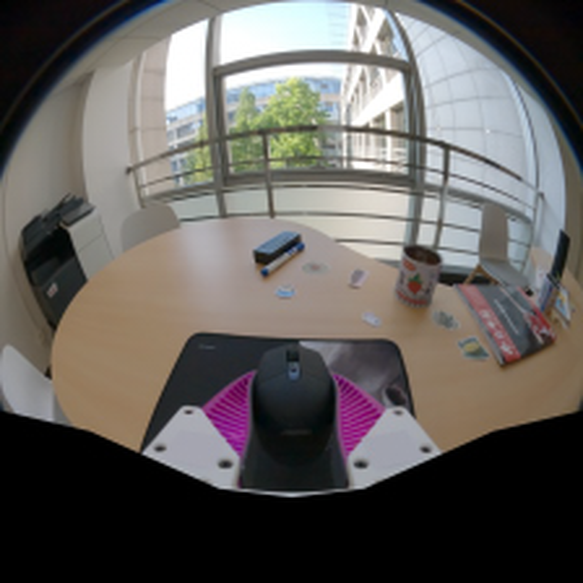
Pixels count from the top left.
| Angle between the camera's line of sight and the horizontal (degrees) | 36 |
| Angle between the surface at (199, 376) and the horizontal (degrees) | 1 |
